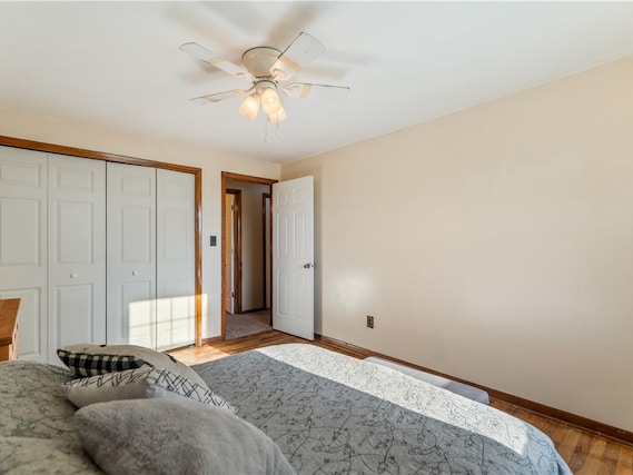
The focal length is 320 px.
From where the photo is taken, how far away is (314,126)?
3.00 metres

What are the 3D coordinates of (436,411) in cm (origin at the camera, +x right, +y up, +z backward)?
(46, -66, -124)

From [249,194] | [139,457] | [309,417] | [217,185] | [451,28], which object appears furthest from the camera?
[249,194]

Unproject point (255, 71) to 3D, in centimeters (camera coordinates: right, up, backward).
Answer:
(-37, 98, -188)

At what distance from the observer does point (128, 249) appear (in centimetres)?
315

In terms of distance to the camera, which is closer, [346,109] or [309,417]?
[309,417]

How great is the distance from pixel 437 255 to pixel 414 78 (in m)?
1.46

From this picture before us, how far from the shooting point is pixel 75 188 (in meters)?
2.84

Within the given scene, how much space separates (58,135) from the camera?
273 cm

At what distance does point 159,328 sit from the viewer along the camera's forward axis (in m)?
3.35

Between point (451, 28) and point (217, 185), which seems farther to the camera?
point (217, 185)

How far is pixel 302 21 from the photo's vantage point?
1.57 m

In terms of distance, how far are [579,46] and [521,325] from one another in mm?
1797

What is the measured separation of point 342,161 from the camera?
3698 mm

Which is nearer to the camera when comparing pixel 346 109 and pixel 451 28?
pixel 451 28

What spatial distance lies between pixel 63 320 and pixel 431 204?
3.45 m

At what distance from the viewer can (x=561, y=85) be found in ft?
7.30

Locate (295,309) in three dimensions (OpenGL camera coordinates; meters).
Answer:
(-0.28, -0.92, -4.07)

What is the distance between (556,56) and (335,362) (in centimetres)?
220

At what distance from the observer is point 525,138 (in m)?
2.38

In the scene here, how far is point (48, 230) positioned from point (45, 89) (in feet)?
3.91

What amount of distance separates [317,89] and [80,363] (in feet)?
5.94

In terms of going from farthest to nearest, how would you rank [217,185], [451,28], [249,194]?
[249,194] > [217,185] > [451,28]
